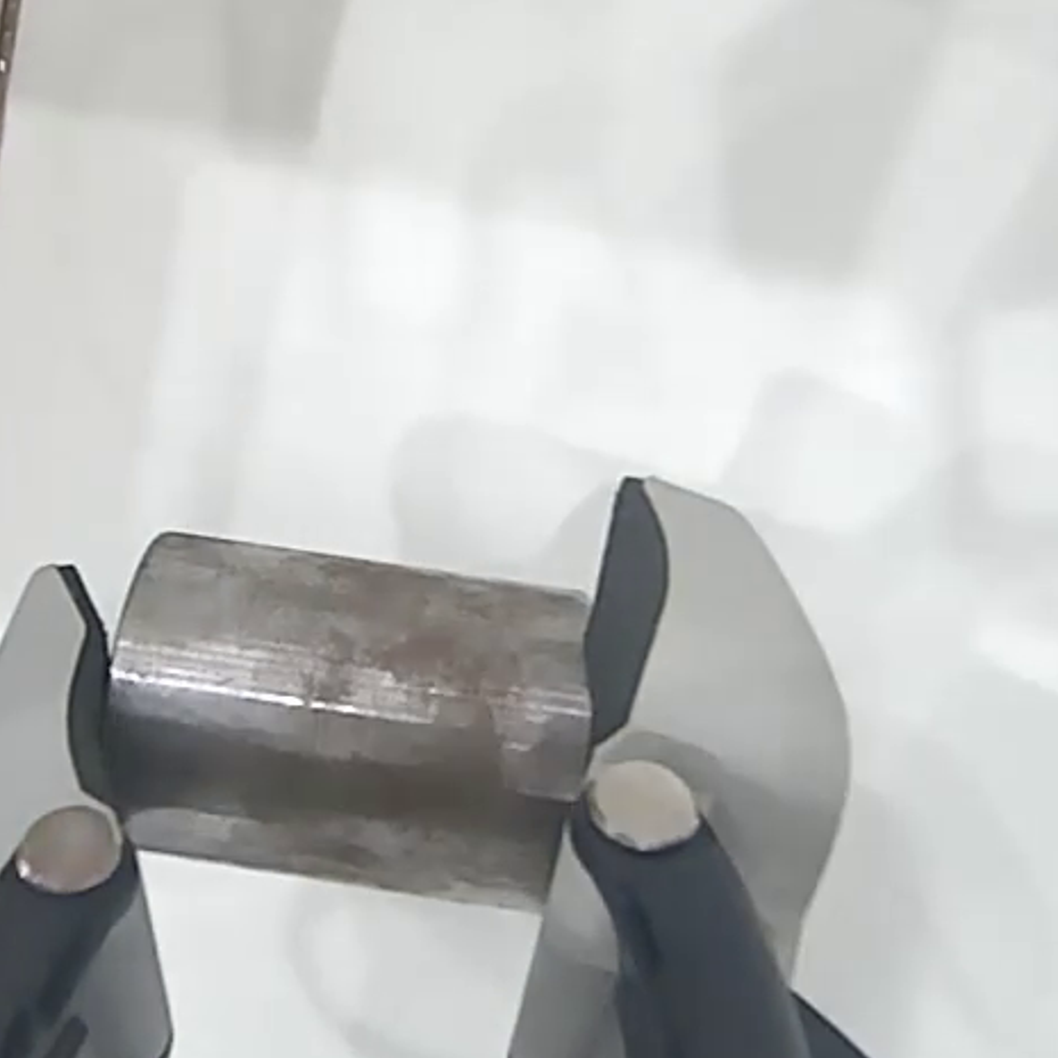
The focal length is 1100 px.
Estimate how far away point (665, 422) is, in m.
0.171
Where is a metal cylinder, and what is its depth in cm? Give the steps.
Location: (340, 720)
Edges: (322, 877), (371, 562)
Apparent size = √((371 - 322)² + (877 - 562)²) = 319 px
True size ≈ 3.4 cm
Distance = focal length · true size / apparent size = 1100 · 3.4 / 319 = 11.7 cm
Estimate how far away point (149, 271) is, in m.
0.228
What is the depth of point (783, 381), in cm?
16.0
